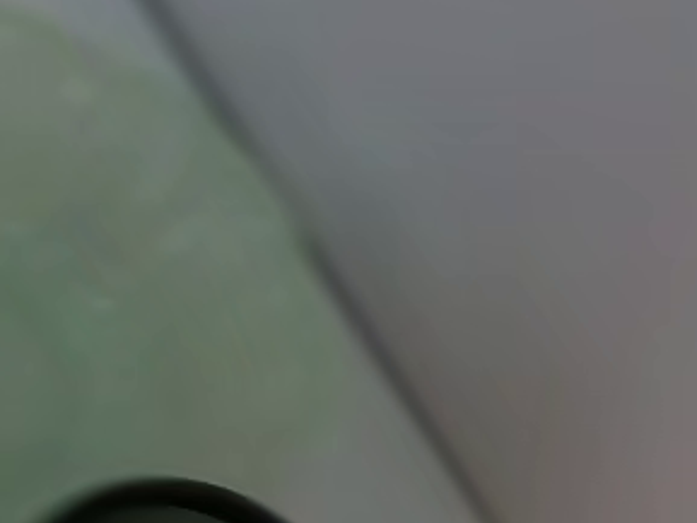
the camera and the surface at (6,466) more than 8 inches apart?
Yes.

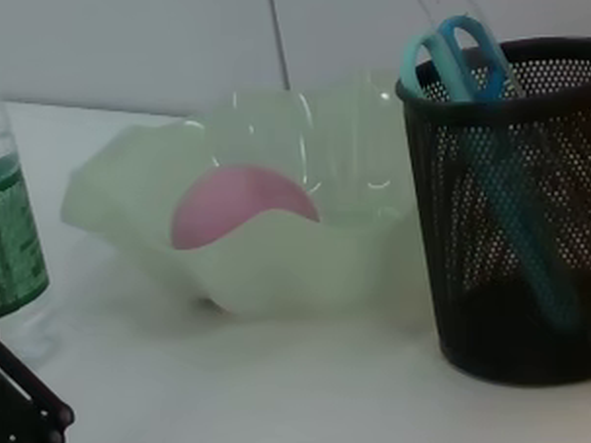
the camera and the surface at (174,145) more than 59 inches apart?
No.

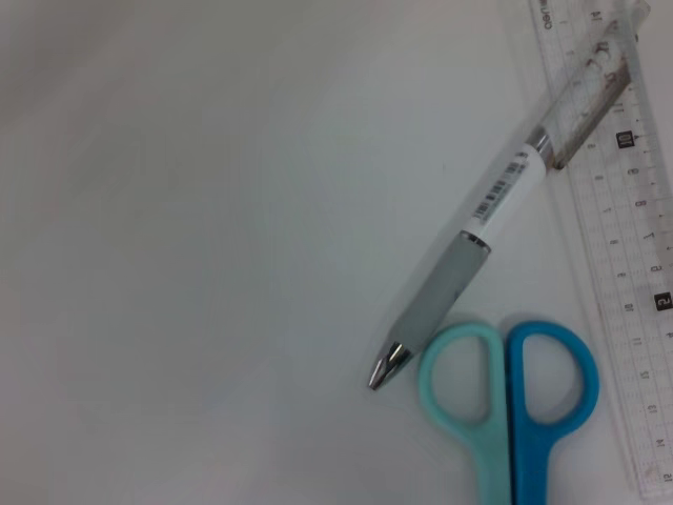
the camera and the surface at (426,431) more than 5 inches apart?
Yes.

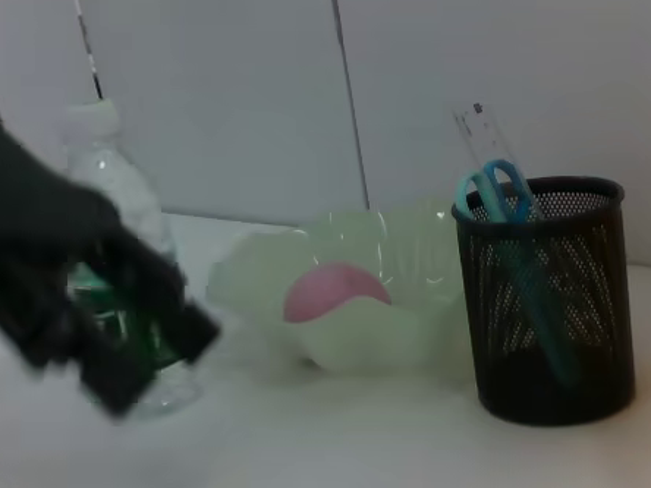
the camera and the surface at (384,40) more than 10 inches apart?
Yes.

